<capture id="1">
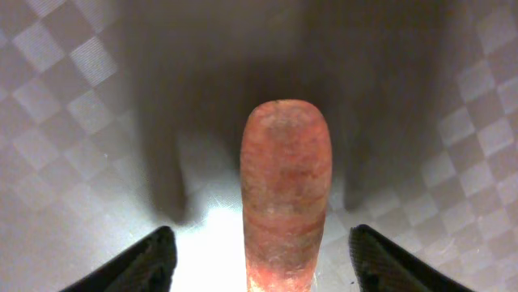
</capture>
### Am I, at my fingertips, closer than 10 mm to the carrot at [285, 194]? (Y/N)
N

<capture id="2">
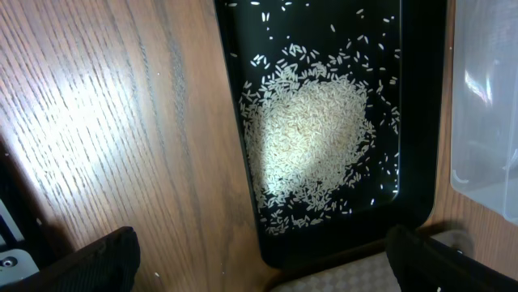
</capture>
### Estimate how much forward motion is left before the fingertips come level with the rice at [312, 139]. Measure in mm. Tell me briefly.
167 mm from the fingertips.

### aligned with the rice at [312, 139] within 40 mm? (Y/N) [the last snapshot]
N

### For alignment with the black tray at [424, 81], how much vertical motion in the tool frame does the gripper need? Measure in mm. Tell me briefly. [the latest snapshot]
Jog 19 mm up.

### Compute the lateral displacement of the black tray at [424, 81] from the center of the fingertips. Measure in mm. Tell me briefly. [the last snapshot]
Estimate: 156 mm right.

